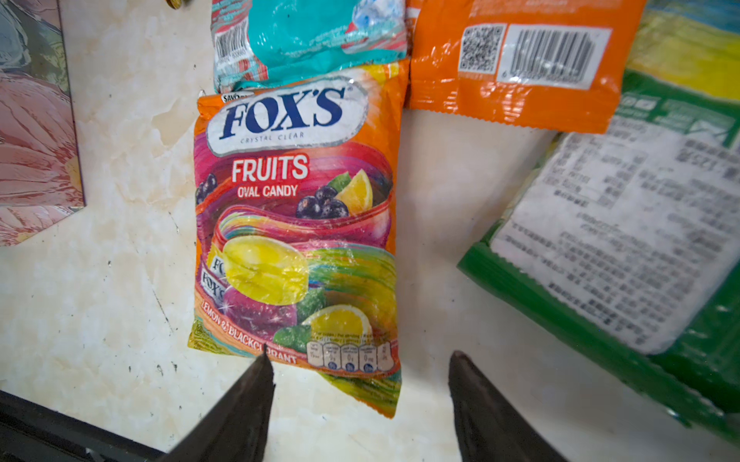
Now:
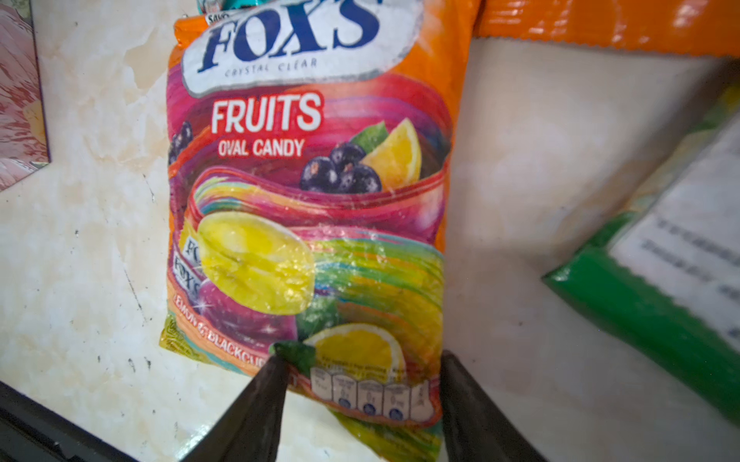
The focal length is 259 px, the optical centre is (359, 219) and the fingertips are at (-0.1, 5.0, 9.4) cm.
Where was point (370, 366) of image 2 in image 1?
[348, 334]
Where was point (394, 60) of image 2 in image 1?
[352, 133]
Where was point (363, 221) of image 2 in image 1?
[338, 236]
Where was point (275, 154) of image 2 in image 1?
[278, 195]
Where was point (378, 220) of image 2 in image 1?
[348, 234]
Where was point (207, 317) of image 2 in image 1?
[229, 315]
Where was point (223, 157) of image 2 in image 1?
[241, 198]
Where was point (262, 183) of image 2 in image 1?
[269, 214]
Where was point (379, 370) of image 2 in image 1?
[354, 336]
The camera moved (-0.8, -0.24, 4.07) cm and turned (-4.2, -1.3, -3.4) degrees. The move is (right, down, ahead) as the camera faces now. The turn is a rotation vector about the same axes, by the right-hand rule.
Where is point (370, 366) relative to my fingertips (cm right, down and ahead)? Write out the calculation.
Same point in image 1: (348, 334)
Lens distortion: small
Without the rotation = (348, 334) rotated by (4.2, 1.3, 3.4) degrees = (348, 311)
Disparity in y = 311 - 366 = -55 px
Pixels from centre = 311 - 219 = 92 px
Depth = (focal length · move down - pixels from centre · move ahead) / disparity = (259 · (-0.24) - 92 · 4.07) / (-55) = (-62.16 - 374.44) / (-55) = -436.6 / (-55) = 7.9 cm
Right of the camera ≈ 0.3 cm
Down from the camera ≈ 4.2 cm
Offset = (right, down, depth) - fingertips = (0.3, 4.2, 7.9) - (-0.1, 5.0, 9.4) = (0.4, -0.8, -1.5) cm
Between the fingers? maybe
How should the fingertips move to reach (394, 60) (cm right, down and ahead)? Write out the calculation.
Same point in image 1: (352, 133)
Lens distortion: small
Without the rotation = (352, 133) rotated by (4.2, 1.3, 3.4) degrees = (364, 111)
Disparity in y = 111 - 60 = 51 px
Pixels from centre = 111 - 219 = -108 px
Depth = (focal length · move down - pixels from centre · move ahead) / disparity = (259 · (-0.24) - (-108) · 4.07) / 51 = (-62.16 - (-439.56)) / 51 = 377.4 / 51 = 7.4 cm
Right of the camera ≈ 1.0 cm
Down from the camera ≈ -4.2 cm
Offset = (right, down, depth) - fingertips = (1.0, -4.2, 7.4) - (-0.1, 5.0, 9.4) = (1.1, -9.2, -2.0) cm
Between the fingers? no
